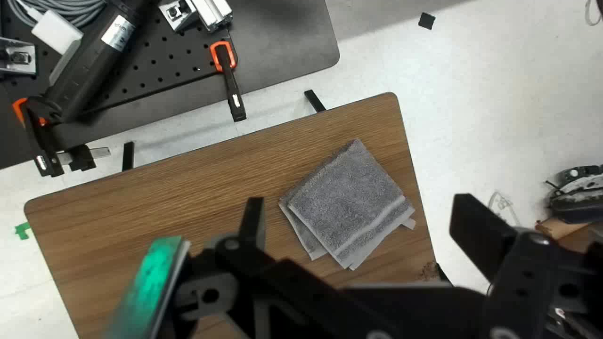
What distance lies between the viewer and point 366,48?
1261 mm

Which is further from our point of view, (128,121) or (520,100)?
(520,100)

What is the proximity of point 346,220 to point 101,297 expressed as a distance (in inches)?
16.91

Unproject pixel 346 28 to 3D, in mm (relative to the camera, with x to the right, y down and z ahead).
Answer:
(155, -511, 1237)

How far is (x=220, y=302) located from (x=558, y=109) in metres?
1.69

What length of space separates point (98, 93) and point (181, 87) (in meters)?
0.11

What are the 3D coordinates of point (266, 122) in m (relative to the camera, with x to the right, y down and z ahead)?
(-0.135, -0.179, 1.272)

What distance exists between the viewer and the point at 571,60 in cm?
137.1

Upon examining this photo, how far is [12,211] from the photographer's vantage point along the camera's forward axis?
1.17 meters

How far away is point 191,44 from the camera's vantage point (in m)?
0.50

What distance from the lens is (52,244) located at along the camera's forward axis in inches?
21.44

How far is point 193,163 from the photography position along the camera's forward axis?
570 mm

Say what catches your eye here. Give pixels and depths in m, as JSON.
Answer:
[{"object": "folded grey towel", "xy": [349, 202], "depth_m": 0.620}, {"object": "black bench", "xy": [287, 56], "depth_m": 0.538}]

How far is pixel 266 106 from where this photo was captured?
49.97 inches

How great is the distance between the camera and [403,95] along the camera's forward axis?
1.29 m

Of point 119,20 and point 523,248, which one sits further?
point 119,20

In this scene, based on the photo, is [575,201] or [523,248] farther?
[575,201]

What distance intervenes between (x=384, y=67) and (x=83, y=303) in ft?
3.74
